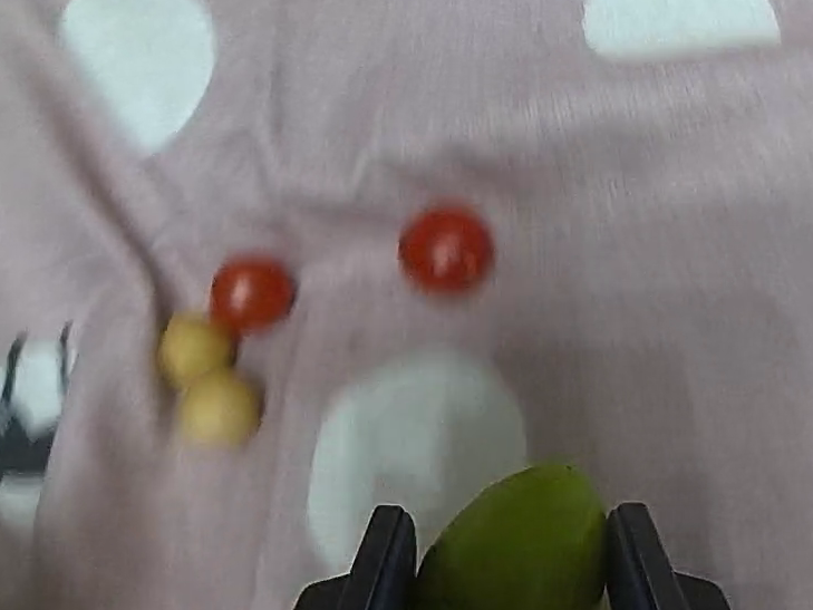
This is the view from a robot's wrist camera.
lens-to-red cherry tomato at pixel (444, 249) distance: 19.4 cm
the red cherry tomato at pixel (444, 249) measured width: 2.8 cm
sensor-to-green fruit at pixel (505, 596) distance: 10.2 cm
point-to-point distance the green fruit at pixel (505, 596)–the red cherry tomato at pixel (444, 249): 11.5 cm
